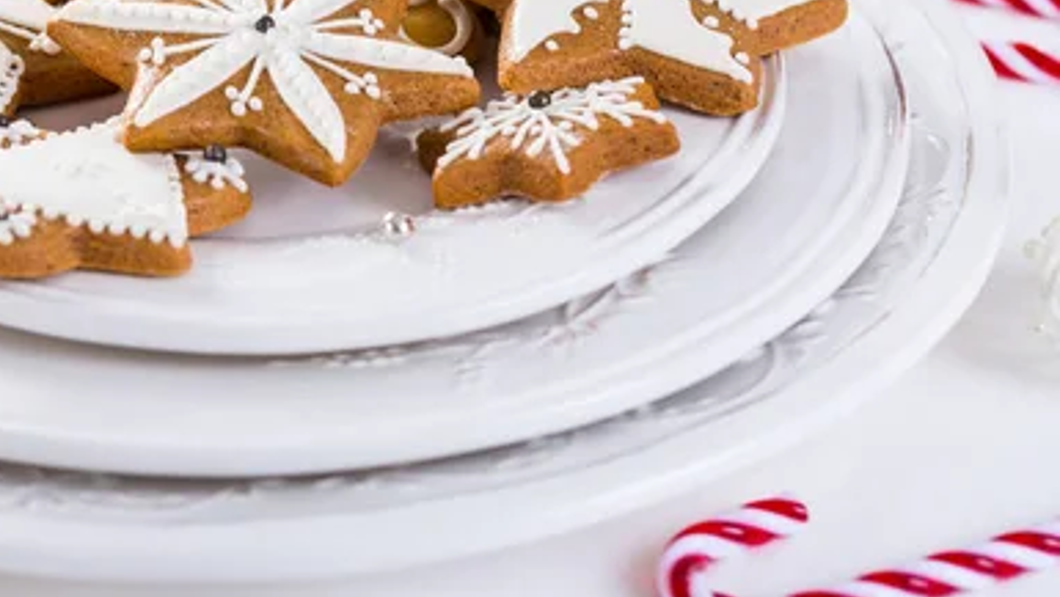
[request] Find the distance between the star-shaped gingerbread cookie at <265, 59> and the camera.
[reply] 65 centimetres
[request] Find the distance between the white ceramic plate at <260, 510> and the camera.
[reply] 58 centimetres
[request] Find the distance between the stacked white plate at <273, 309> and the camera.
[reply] 60 centimetres
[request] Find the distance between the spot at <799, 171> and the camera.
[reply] 66 centimetres
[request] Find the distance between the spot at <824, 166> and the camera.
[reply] 66 centimetres
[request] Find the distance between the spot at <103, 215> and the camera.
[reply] 61 centimetres
